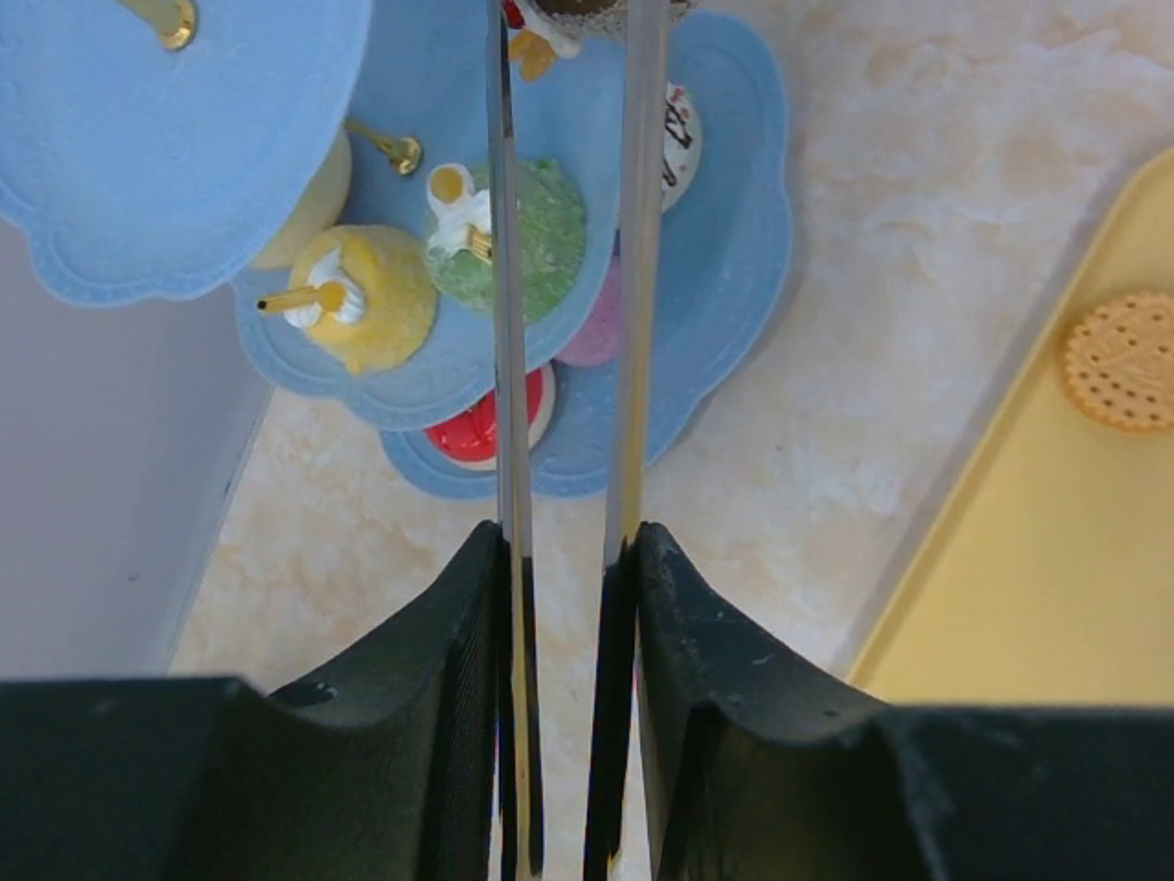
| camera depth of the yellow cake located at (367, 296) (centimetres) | 28.0 |
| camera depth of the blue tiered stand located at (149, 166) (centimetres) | 21.3 |
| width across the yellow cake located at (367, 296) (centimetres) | 5.4 |
